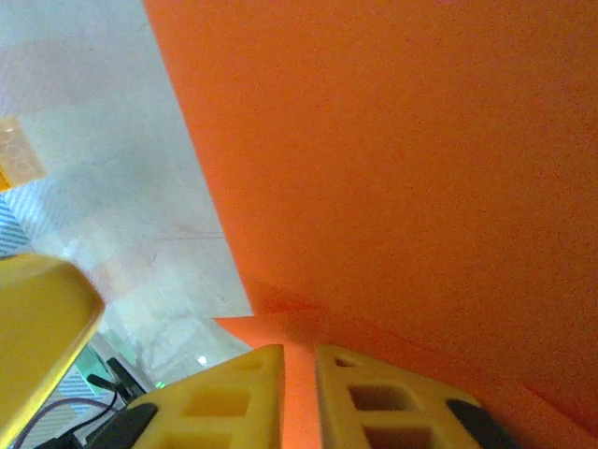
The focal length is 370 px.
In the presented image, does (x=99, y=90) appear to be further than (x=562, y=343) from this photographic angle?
Yes

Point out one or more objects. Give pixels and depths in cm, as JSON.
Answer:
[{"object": "sheet", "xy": [402, 168], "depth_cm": 5.3}]

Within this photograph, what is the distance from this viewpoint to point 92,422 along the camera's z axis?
1.331 ft

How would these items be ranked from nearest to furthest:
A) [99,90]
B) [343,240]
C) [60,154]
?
[343,240] < [99,90] < [60,154]

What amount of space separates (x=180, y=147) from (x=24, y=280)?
0.157ft

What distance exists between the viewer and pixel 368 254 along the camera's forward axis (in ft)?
0.21

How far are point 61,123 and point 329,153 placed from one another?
144 millimetres

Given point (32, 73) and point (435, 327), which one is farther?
point (32, 73)

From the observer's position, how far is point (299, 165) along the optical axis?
0.220 feet

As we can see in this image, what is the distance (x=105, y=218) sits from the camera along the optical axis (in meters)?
0.18

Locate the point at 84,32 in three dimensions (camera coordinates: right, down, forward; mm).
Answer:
(-58, -54, 101)

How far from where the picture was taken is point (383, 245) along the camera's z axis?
0.06 m

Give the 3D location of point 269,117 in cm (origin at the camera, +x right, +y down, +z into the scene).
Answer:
(-0.5, -2.0, 6.7)

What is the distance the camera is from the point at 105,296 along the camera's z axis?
0.29 meters

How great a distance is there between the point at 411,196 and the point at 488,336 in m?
0.03

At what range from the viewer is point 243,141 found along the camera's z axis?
0.07m

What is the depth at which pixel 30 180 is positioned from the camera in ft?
0.91

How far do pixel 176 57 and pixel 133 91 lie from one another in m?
0.03
